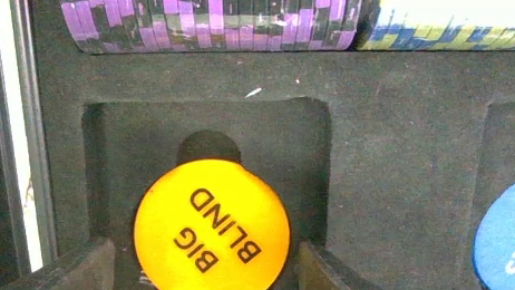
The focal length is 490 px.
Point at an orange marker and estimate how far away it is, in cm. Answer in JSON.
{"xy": [211, 235], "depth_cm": 15.2}
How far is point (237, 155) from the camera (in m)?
0.149
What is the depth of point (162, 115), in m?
0.142
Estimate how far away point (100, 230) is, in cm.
14.9
